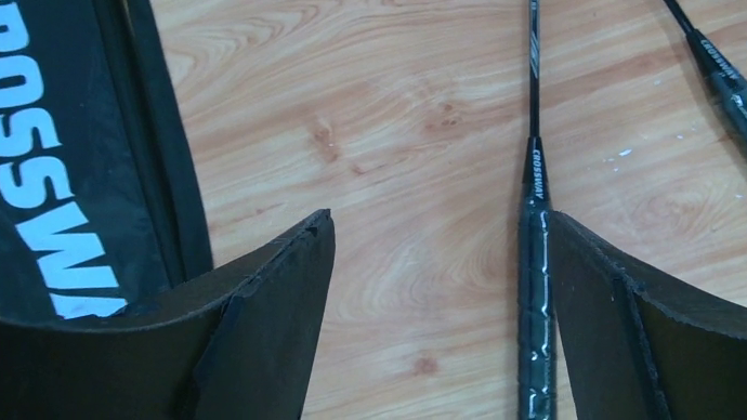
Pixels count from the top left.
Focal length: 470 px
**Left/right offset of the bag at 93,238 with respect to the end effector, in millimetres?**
left: 249 mm

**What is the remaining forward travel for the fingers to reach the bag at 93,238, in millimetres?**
85 mm

